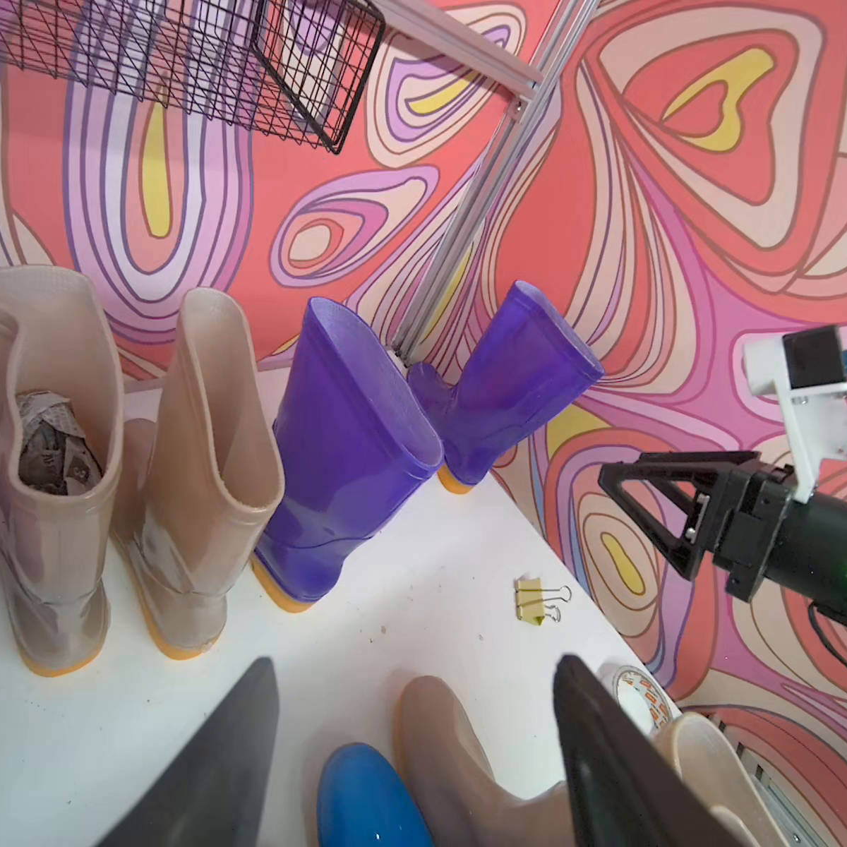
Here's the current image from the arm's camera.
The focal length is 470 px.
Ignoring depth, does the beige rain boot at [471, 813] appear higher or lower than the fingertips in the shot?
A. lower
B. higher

A

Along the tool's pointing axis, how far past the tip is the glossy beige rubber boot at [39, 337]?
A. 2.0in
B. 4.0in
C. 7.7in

C

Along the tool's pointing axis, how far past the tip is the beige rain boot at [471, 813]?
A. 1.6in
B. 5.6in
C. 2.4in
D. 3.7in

B

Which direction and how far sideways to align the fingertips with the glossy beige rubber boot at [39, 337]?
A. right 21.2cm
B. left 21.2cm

B

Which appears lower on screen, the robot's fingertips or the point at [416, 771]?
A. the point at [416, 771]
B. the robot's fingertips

A

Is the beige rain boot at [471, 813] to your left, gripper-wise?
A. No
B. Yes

A

